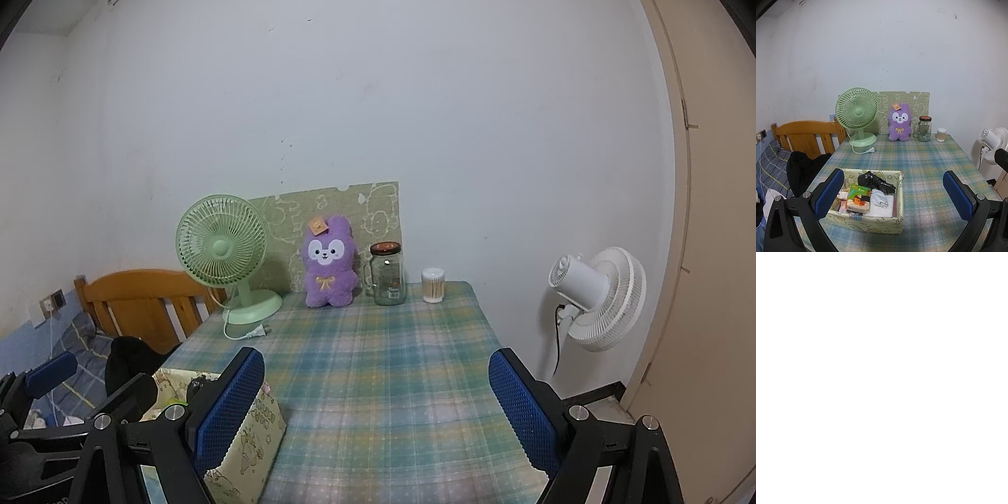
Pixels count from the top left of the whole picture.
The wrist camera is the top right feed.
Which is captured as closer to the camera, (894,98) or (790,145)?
(894,98)

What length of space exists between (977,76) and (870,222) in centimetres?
97.6

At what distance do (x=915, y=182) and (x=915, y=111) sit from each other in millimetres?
472

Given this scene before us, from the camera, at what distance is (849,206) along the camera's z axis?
214 mm

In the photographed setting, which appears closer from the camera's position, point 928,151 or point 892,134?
point 928,151

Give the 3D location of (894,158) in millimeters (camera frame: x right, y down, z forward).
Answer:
(58, 148, 535)

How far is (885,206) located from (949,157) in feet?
1.337

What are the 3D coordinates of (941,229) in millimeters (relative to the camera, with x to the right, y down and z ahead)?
(148, 264, 189)

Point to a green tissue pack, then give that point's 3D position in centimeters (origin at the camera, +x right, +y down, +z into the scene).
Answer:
[858, 198], at (-5.8, 16.8, 23.8)

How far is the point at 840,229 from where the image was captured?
21.2 centimetres

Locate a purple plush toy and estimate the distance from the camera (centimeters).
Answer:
(899, 122), 66.9 centimeters

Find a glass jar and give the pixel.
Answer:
(924, 128)

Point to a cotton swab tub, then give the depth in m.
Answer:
(941, 134), 0.634 m

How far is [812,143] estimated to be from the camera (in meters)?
0.874

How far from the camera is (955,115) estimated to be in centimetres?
70.2

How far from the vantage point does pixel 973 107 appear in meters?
0.661

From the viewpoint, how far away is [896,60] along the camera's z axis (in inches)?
25.11

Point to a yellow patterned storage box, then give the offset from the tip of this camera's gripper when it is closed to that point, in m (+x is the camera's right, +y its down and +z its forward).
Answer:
(872, 223), offset (-0.036, 0.149, 0.055)

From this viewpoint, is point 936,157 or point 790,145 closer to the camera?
point 936,157

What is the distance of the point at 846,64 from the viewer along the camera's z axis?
0.671 metres

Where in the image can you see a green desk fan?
(857, 118)

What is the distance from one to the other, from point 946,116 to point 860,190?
0.696 meters

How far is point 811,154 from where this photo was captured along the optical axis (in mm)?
915
